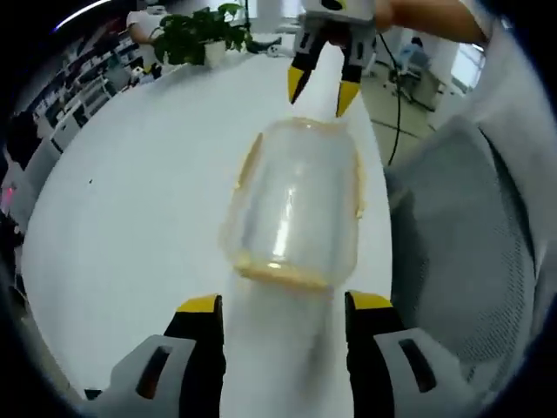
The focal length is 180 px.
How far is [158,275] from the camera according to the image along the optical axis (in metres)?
0.17

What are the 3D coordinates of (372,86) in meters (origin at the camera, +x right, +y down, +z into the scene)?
(1.529, -2.095, 2.346)

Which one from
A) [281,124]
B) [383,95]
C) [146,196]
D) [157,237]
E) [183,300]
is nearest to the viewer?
[183,300]

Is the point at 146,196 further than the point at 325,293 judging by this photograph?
Yes

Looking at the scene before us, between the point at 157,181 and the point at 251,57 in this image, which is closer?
the point at 157,181

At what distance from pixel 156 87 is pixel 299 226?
0.74m

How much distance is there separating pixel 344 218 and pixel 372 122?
201.6 cm

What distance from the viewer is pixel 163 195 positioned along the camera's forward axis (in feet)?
0.75

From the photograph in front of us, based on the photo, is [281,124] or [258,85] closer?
[281,124]

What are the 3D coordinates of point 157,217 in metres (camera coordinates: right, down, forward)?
(-0.173, 0.010, 0.212)

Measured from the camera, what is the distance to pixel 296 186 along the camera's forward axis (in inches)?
9.53

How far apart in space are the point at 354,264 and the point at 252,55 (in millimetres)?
865

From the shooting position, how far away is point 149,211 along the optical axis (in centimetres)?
21.5

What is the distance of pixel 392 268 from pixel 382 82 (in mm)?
3936

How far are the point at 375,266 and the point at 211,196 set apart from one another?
229 mm

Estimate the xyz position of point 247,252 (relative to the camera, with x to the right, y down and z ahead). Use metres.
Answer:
(-0.039, 0.047, 0.196)

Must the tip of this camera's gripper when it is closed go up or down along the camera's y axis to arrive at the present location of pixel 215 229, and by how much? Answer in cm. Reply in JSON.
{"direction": "up", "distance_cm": 2.7}

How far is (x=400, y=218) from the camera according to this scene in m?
0.24

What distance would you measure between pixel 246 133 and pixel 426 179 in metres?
0.30

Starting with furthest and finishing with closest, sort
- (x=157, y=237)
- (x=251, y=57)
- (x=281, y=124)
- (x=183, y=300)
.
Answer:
(x=251, y=57) > (x=281, y=124) > (x=157, y=237) > (x=183, y=300)

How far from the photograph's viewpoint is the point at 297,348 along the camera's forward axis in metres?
0.15

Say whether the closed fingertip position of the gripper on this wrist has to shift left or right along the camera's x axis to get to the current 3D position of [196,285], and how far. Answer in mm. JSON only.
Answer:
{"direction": "left", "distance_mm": 94}

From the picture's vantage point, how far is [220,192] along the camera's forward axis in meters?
0.24

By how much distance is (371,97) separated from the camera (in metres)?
2.07

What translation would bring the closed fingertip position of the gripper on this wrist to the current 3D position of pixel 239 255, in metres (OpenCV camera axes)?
(-0.045, 0.000, 0.070)

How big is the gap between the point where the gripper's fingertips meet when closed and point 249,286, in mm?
73

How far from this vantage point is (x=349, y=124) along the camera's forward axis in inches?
13.13
